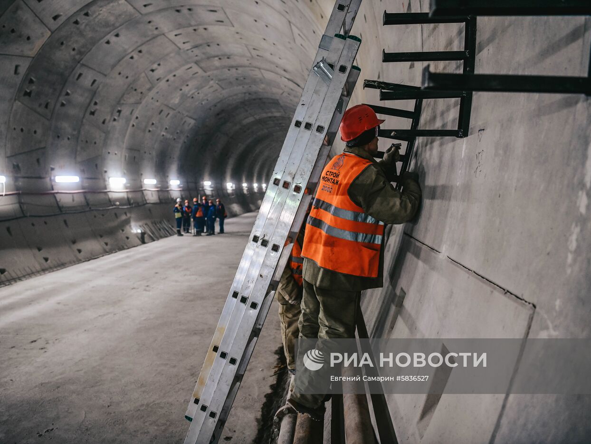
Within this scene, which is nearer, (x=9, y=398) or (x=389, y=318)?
(x=389, y=318)

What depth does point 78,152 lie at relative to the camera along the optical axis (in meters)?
11.4

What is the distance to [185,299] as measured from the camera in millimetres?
6831

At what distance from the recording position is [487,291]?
1.34 metres

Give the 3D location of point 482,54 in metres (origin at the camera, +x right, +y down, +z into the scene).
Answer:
(0.80, -0.72, 1.68)

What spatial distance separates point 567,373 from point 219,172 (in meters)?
23.3

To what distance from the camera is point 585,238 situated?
958mm

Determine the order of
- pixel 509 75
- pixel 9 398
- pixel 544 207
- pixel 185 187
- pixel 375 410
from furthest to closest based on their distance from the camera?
pixel 185 187, pixel 9 398, pixel 375 410, pixel 544 207, pixel 509 75

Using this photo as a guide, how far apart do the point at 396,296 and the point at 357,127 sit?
110 centimetres

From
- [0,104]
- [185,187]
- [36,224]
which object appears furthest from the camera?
[185,187]

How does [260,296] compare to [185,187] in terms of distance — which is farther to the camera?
[185,187]

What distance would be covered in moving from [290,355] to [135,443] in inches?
59.4

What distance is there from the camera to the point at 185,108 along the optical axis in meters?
15.5

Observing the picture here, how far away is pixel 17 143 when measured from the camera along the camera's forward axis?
9.03 meters

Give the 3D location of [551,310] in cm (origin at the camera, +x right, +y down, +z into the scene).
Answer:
(67, 23, 103)

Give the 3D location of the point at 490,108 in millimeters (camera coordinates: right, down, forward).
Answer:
(775, -450, 1559)

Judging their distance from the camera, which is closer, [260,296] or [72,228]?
[260,296]

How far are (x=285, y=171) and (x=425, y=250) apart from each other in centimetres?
92

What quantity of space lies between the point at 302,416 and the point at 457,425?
5.03 ft

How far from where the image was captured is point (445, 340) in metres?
1.58

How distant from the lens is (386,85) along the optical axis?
7.22 feet

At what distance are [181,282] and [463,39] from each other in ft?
23.6

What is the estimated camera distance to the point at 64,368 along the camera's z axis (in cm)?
424
